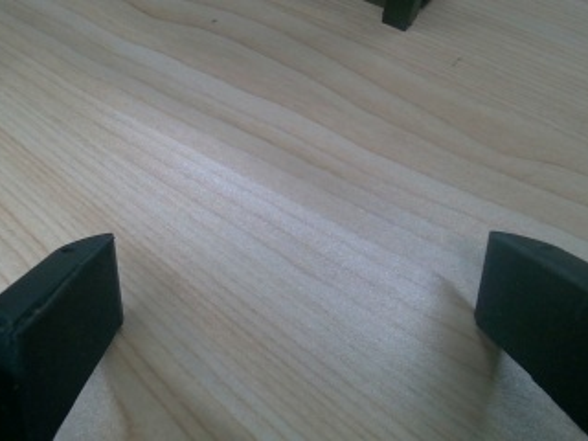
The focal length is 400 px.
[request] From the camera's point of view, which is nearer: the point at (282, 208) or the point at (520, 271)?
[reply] The point at (520, 271).
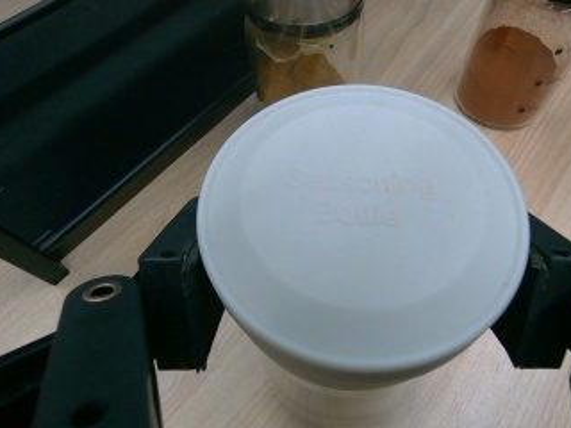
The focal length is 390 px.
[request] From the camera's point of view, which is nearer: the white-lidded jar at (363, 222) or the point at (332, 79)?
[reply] The white-lidded jar at (363, 222).
